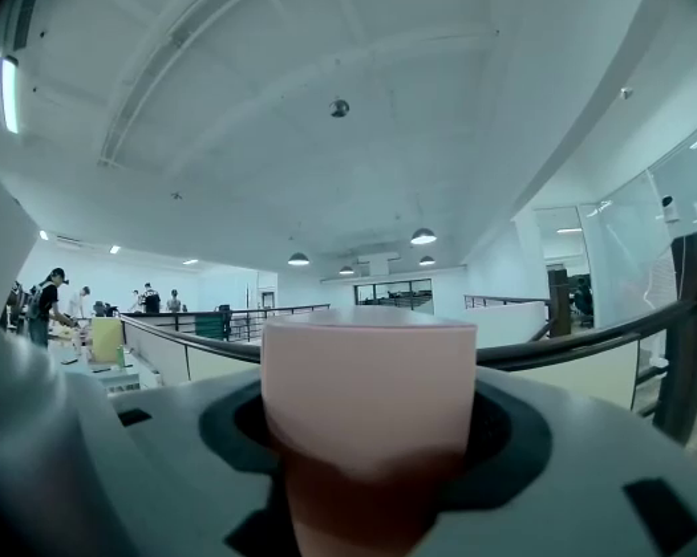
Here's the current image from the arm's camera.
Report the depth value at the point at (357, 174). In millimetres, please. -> 3482
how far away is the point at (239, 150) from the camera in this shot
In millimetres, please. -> 2720
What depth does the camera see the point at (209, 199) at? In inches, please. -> 149.9
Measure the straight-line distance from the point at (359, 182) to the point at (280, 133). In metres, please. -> 1.733
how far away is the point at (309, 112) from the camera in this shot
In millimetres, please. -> 2161
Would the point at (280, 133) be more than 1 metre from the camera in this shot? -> Yes
